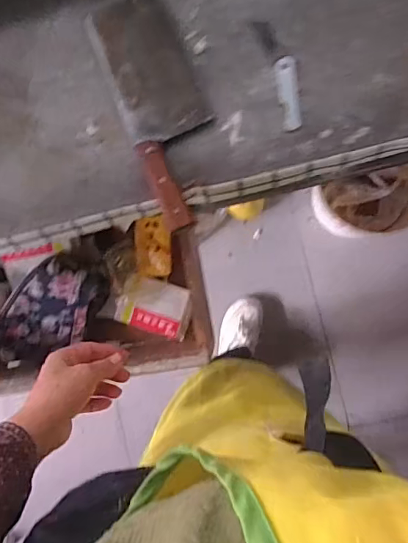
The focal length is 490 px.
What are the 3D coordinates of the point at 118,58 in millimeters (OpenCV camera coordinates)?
(-104, -259, 577)

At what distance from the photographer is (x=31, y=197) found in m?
0.589

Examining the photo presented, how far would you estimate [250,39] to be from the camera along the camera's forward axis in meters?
0.572

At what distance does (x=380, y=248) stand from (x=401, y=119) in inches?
30.83

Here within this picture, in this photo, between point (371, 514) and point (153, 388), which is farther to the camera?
point (153, 388)

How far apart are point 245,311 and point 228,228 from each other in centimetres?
23.5

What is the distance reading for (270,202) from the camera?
1.361 m

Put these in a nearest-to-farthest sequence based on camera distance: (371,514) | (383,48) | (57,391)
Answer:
(371,514) → (57,391) → (383,48)

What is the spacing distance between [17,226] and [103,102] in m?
0.184

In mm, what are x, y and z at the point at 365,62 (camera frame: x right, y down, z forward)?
(186, -241, 556)

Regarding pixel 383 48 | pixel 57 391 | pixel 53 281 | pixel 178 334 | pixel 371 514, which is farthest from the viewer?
pixel 178 334

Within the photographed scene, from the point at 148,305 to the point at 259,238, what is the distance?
0.689 m

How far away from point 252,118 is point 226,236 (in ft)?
2.651

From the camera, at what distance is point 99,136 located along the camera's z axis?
579 millimetres

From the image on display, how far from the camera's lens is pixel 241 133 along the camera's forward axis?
56.5 centimetres

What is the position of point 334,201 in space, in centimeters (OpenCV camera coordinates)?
(31.2, -16.9, 116.8)

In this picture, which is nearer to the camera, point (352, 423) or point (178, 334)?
point (178, 334)

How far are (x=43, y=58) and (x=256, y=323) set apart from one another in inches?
35.35

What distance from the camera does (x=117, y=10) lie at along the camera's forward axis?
0.584 m

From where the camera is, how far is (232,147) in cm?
56.5

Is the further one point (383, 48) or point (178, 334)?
point (178, 334)

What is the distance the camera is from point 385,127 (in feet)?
1.810

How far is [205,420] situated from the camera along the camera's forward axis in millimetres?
633
